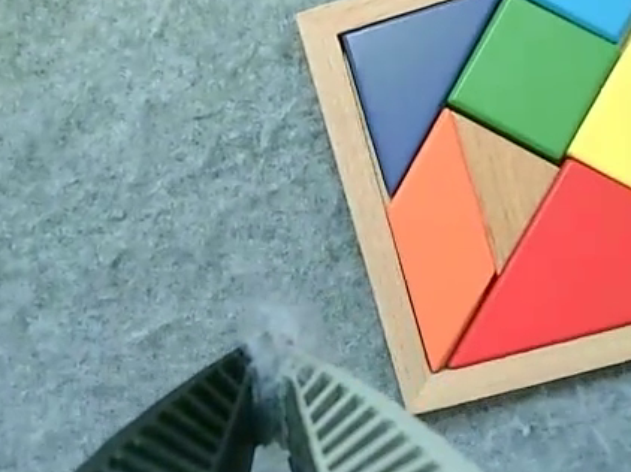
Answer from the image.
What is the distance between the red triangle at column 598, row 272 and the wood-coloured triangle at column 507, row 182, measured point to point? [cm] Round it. About 3 centimeters.
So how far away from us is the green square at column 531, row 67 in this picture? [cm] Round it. Its depth is about 19 centimeters.
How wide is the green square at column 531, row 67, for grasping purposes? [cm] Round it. I'd estimate 3 centimeters.
